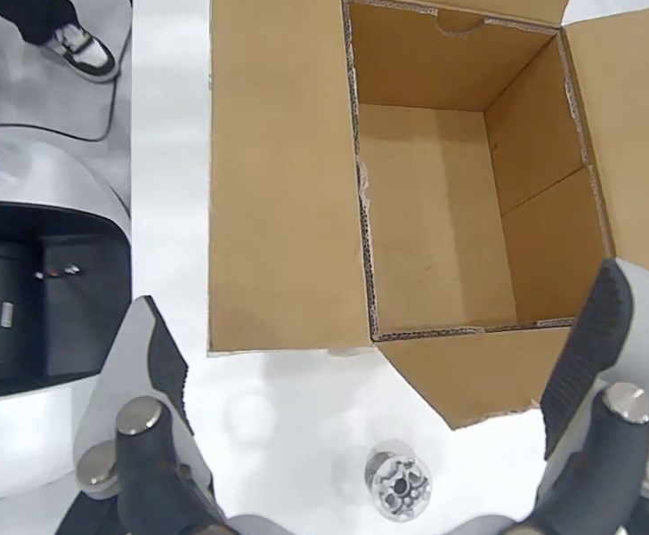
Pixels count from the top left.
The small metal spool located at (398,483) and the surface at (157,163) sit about 15.7 inches from each other.
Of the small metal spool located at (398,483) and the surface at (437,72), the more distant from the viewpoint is the surface at (437,72).
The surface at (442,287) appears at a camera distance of 19.2 inches.
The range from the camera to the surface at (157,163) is 18.5 inches.
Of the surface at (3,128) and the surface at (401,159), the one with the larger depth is the surface at (3,128).
